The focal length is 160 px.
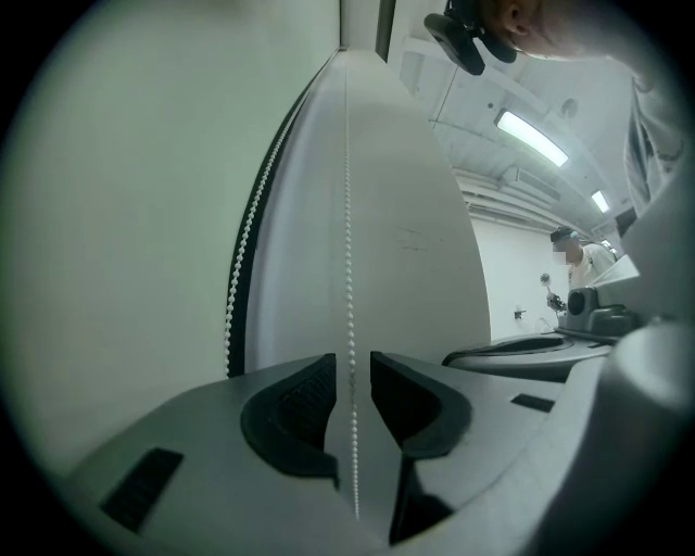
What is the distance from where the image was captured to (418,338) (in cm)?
12.5

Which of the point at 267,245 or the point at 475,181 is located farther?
the point at 475,181

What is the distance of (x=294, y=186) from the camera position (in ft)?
0.538

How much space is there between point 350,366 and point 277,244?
0.418 ft

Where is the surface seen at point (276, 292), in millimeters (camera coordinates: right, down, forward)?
(-63, 14, 135)

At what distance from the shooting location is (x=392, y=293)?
0.441 feet

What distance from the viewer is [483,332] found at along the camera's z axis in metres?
0.123

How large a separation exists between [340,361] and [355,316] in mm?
38

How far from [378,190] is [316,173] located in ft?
0.243

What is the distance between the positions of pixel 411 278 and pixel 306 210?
11.9cm

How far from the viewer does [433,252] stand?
0.469ft

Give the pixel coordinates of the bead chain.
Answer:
(348, 216)

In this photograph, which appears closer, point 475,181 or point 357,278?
point 357,278

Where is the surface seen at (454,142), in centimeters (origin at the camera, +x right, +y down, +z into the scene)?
(109.7, -139.2, 124.7)

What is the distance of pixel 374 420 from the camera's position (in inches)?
4.31

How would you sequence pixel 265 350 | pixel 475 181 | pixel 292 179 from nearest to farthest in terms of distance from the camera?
pixel 265 350 < pixel 292 179 < pixel 475 181

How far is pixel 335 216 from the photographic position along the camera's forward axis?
0.153 m

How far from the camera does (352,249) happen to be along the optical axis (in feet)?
0.474
